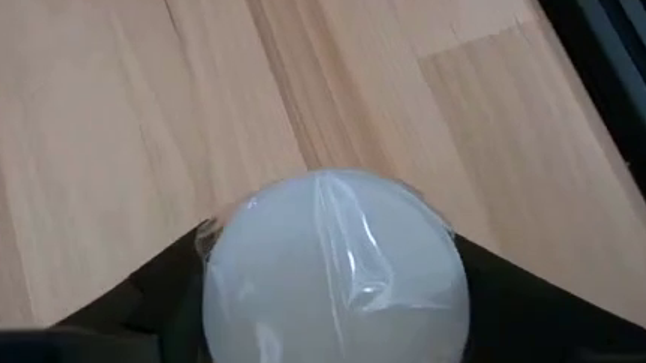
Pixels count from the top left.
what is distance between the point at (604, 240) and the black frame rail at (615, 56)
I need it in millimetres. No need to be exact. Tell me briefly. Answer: About 63 millimetres.
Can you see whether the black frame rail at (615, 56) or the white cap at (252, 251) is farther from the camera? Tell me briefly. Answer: The black frame rail is further.
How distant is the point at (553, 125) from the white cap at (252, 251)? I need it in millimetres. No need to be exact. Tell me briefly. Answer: approx 131 millimetres
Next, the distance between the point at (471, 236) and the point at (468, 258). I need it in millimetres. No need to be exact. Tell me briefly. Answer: Around 76 millimetres.
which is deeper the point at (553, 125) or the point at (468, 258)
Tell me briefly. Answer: The more distant is the point at (553, 125).
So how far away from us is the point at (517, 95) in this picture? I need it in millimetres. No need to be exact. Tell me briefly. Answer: Somewhere near 175 millimetres.
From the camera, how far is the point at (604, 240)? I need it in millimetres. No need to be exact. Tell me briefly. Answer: It's roughly 165 millimetres from the lens.
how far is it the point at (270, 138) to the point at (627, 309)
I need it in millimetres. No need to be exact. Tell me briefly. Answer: 127 millimetres
